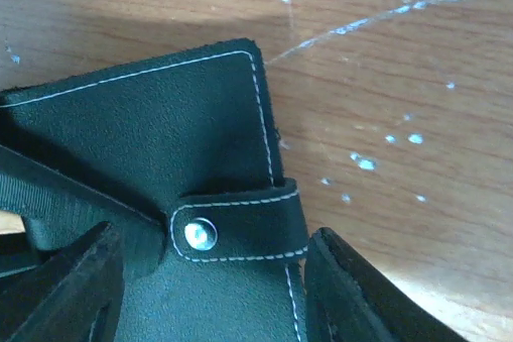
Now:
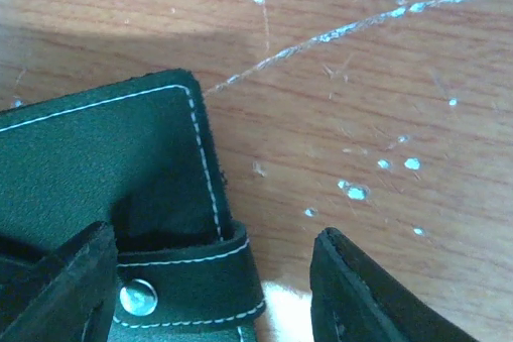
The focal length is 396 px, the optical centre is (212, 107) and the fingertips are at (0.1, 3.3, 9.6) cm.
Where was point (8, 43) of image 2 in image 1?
[72, 36]
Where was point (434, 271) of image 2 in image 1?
[435, 234]
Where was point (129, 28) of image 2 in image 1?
[175, 23]
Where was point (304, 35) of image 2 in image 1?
[324, 29]
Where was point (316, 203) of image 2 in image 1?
[332, 173]
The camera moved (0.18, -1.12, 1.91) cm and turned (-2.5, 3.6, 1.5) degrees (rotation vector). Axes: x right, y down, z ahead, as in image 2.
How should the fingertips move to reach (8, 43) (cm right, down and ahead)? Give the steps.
Same point in image 1: (72, 36)
Lens distortion: small
Without the rotation = (72, 36) rotated by (2.5, -3.6, -1.5) degrees = (40, 20)
Shift in x = 40 − 8 = 32 px
Pixels from centre = 40 − 212 = -172 px
Depth = (focal length × move right − pixels from centre × move ahead) ÷ shift = (396 × 0.18 − (-172) × 1.91) ÷ 32 = (71.28 − (-328.52)) ÷ 32 = 399.8 ÷ 32 = 12.5 cm
Right of the camera = (x − centre x) × depth ÷ focal length = (8 − 212) × 12.5 ÷ 396 = -6.4 cm
Down from the camera = (y − centre y) × depth ÷ focal length = (43 − 107) × 12.5 ÷ 396 = -2.0 cm
From the fingertips = (right, down, depth) − fingertips = (-6.4, -2.0, 12.5) − (0.1, 3.3, 9.6) = (-6.5, -5.3, 2.9) cm
Between the fingers? no
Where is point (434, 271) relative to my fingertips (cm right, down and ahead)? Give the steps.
Same point in image 1: (435, 234)
Lens distortion: small
Without the rotation = (435, 234) rotated by (2.5, -3.6, -1.5) degrees = (404, 206)
Shift in y = 206 − 271 = -65 px
Pixels from centre = 206 − 107 = 99 px
Depth = (focal length × move down − pixels from centre × move ahead) ÷ shift = (396 × (-1.12) − 99 × 1.91) ÷ (-65) = (-443.52 − 189.09) ÷ (-65) = -632.61 ÷ (-65) = 9.7 cm
Right of the camera ≈ 5.6 cm
Down from the camera ≈ 4.1 cm
From the fingertips = (right, down, depth) − fingertips = (5.6, 4.1, 9.7) − (0.1, 3.3, 9.6) = (5.5, 0.8, 0.1) cm
Between the fingers? no
